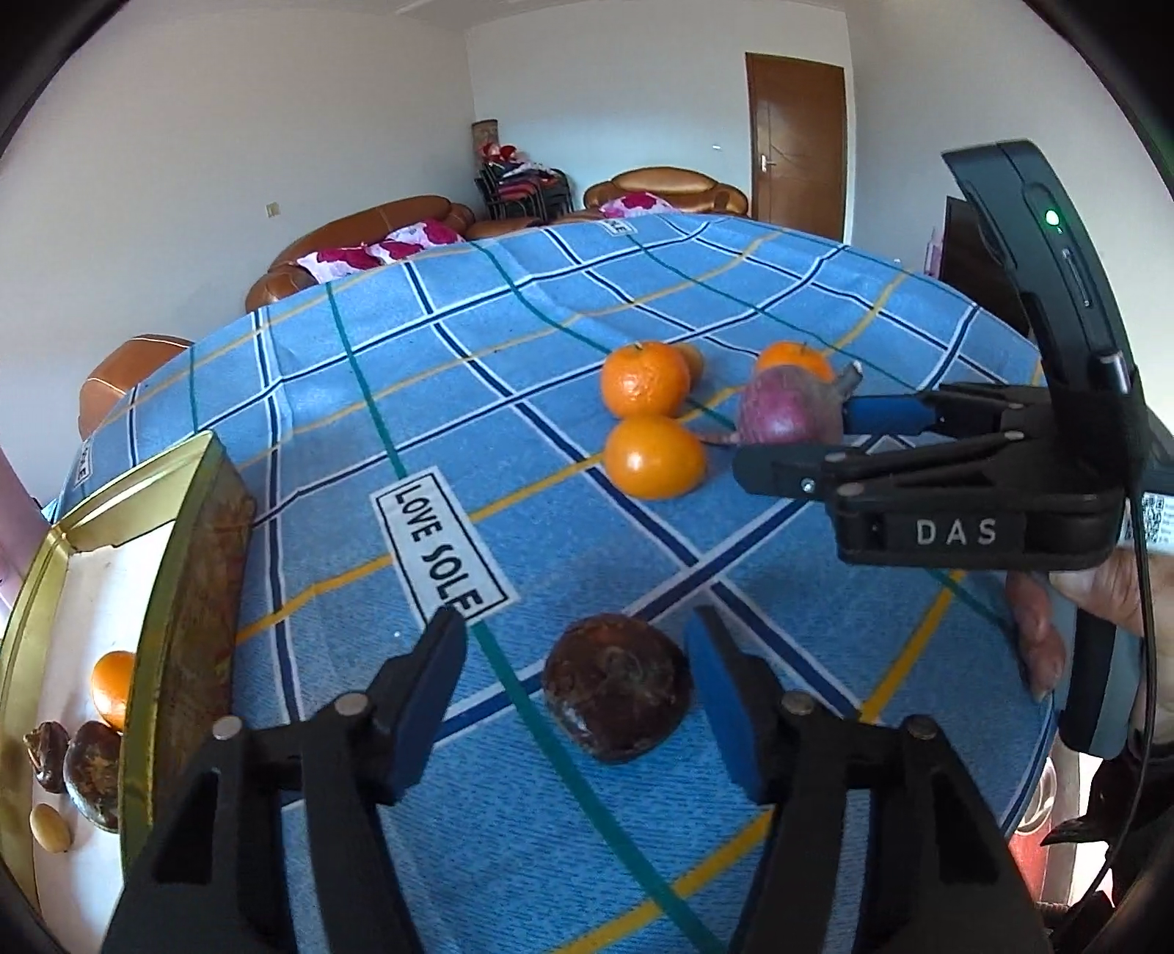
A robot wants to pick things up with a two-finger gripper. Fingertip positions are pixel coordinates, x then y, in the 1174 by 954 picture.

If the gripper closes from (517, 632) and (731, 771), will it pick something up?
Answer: Yes

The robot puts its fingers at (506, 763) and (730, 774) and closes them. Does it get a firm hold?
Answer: No

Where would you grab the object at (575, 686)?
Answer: [[508, 705], [719, 693]]

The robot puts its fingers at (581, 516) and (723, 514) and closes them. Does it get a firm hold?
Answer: No

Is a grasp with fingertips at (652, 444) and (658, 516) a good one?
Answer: Yes

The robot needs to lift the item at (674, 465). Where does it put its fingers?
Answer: [[557, 483], [745, 463]]

